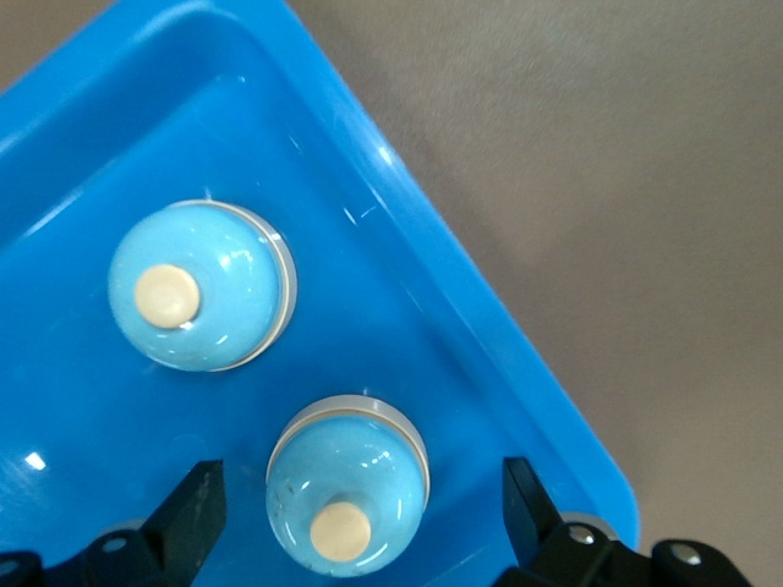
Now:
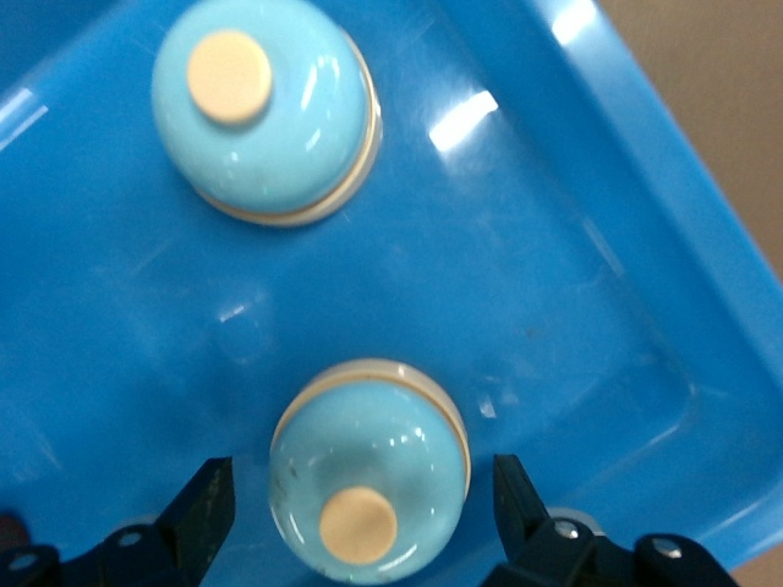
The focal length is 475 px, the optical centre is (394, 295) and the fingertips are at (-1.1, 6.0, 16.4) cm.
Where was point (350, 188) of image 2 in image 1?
[281, 328]
